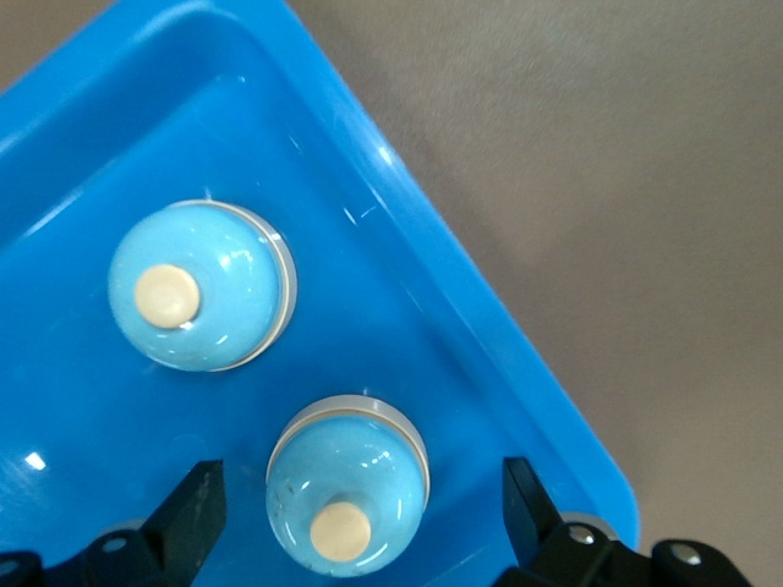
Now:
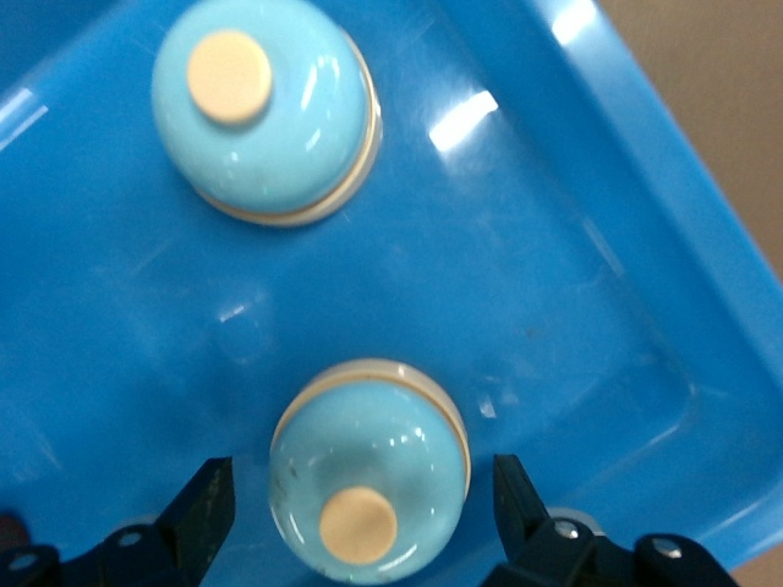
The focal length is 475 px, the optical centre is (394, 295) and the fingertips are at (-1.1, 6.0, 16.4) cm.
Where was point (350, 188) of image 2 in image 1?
[281, 328]
